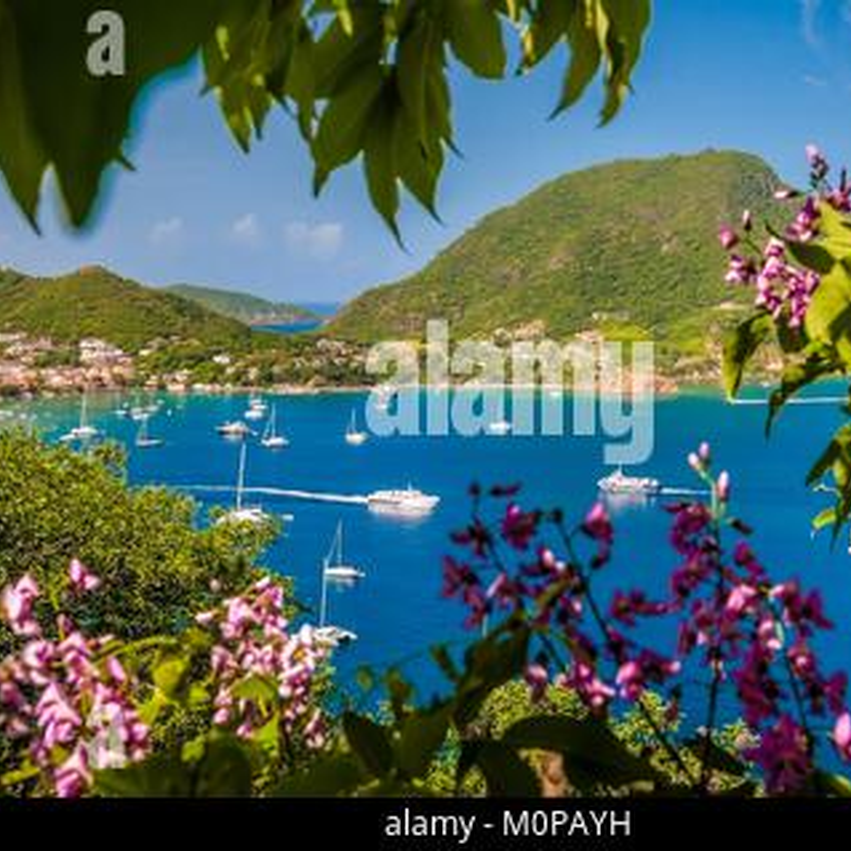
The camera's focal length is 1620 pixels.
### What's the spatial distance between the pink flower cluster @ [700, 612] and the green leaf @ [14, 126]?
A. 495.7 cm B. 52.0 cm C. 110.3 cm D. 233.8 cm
B. 52.0 cm

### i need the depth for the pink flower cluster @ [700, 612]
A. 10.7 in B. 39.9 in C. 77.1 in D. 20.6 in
B. 39.9 in

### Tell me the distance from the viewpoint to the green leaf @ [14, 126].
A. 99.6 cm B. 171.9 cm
A. 99.6 cm

